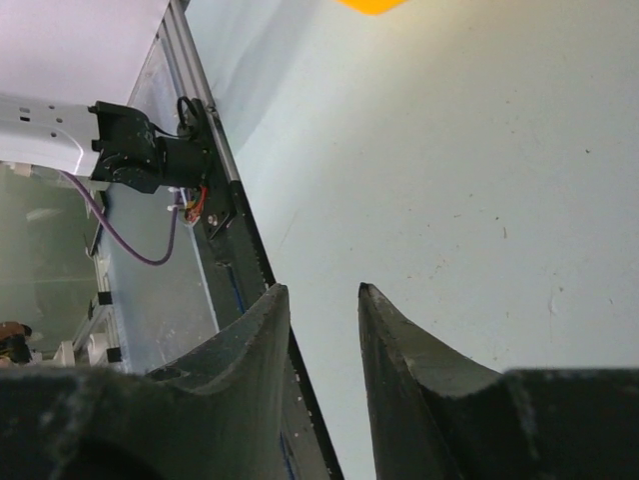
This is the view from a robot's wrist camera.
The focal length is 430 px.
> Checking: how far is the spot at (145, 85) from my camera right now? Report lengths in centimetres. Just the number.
76.7
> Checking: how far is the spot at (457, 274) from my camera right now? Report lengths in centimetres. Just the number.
30.7
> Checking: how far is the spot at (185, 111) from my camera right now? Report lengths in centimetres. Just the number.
62.2
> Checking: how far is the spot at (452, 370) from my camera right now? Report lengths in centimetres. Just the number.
7.5
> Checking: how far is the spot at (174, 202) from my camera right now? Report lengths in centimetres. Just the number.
65.8
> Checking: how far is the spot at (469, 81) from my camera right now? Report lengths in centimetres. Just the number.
30.2
